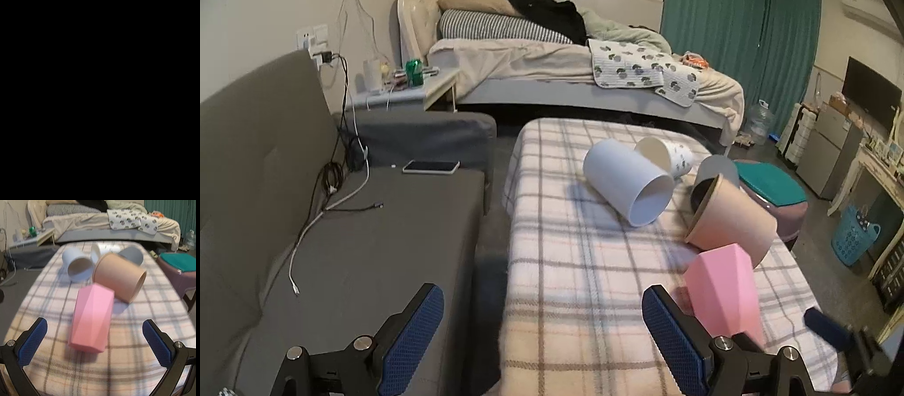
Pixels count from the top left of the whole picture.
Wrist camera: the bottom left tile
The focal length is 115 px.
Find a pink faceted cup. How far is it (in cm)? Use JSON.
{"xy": [92, 319], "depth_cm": 15.0}
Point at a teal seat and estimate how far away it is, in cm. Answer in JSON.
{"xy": [181, 269], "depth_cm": 41.4}
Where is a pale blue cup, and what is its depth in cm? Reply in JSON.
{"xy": [77, 267], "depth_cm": 30.8}
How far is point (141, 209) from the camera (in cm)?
138.5
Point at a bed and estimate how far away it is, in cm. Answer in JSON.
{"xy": [105, 224], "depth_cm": 128.8}
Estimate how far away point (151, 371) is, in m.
0.121
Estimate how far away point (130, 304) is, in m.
0.233
